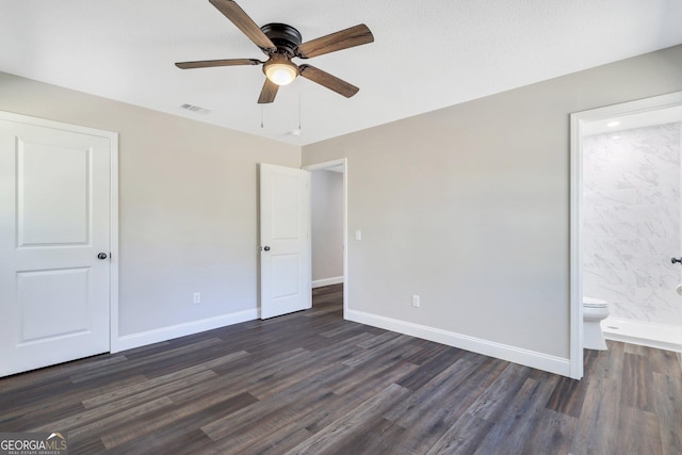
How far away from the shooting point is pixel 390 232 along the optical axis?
374 centimetres

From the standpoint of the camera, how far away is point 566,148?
2.58m

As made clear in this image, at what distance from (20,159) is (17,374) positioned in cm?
178

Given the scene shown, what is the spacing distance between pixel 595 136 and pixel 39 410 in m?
6.00

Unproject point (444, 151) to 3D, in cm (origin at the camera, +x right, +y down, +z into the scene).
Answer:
(109, -80, 329)

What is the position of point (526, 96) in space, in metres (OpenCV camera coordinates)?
(1.65, -1.16, 2.77)

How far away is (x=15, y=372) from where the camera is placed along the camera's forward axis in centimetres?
258

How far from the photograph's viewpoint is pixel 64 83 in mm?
2711

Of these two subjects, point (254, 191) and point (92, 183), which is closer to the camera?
point (92, 183)

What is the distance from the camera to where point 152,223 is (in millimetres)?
3297

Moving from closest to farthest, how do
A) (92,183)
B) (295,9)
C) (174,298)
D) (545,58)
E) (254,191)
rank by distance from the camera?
(295,9)
(545,58)
(92,183)
(174,298)
(254,191)

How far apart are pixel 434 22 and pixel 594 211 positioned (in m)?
3.50

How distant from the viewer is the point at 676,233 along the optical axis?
346 cm

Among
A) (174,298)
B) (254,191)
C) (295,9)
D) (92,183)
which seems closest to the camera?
(295,9)

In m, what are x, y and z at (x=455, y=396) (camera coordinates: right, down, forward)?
(0.83, 1.23, 2.28)

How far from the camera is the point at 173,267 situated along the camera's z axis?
344cm

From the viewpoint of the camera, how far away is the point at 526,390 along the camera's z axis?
7.72 feet

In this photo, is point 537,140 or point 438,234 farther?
point 438,234

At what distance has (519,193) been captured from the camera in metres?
2.82

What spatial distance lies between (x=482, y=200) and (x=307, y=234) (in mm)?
2515

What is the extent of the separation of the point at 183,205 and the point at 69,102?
1307 millimetres

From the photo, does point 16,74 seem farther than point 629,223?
No

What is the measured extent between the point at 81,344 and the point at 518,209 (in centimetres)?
419
